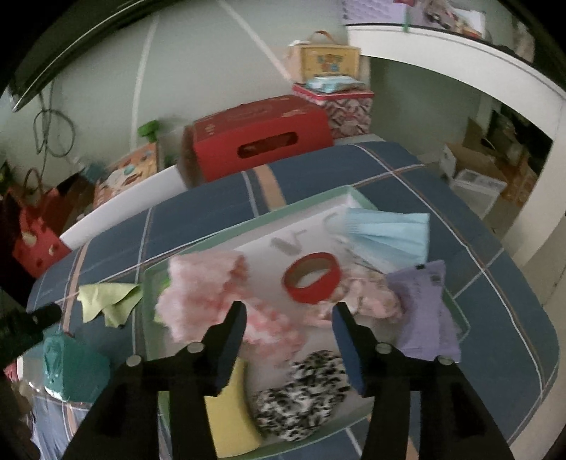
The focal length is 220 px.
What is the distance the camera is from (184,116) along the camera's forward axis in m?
0.542

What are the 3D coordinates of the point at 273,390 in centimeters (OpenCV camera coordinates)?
(-1.0, 10.9, 14.4)

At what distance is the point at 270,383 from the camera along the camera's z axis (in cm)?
17.2

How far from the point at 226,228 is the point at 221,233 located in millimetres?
49

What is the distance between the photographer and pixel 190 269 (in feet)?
0.517

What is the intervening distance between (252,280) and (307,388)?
135 mm

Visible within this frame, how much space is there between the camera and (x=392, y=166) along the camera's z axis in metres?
0.337

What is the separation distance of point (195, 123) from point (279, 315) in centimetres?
61.5

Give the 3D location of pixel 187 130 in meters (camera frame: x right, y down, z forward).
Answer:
(-0.320, -0.385, 0.572)

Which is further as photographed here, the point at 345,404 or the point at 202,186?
the point at 202,186

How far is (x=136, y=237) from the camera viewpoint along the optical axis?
0.320 m

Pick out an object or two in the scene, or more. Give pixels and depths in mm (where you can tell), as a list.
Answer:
- blue mask [386, 234]: 200 mm
- red tape ring [311, 278]
- green-rimmed white tray [269, 216]: 261 mm
- purple cloth [425, 311]: 145 mm
- red box [255, 138]: 447 mm
- yellow sponge [230, 421]: 129 mm

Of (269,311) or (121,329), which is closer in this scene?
(269,311)

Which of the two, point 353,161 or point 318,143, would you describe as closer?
point 353,161

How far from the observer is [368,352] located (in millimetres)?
73

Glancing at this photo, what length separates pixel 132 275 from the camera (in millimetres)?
268

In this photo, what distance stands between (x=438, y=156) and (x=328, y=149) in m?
1.155

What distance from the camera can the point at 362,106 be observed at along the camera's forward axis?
516 mm
